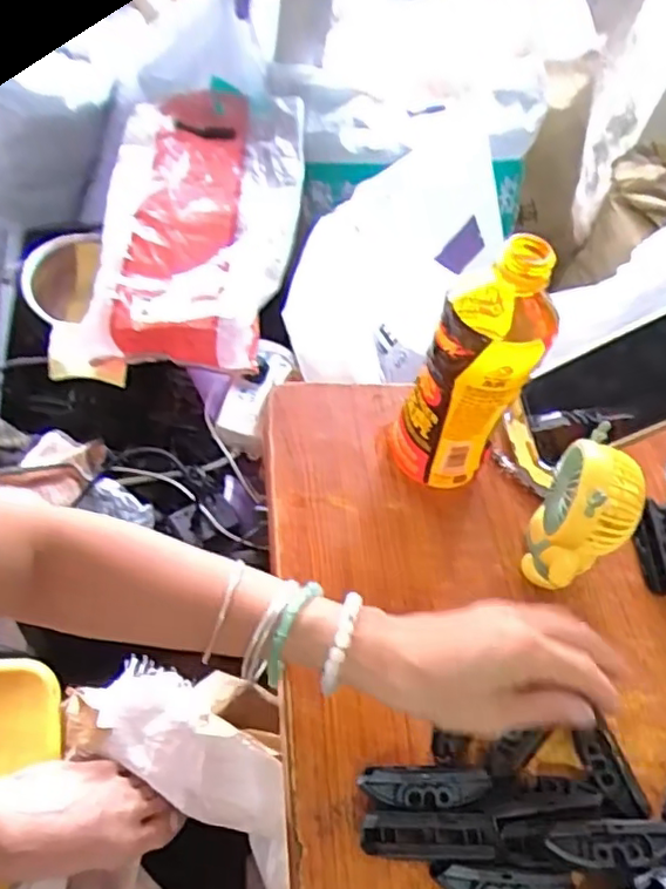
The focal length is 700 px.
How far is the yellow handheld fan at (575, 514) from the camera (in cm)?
44.4
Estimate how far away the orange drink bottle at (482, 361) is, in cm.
45.6
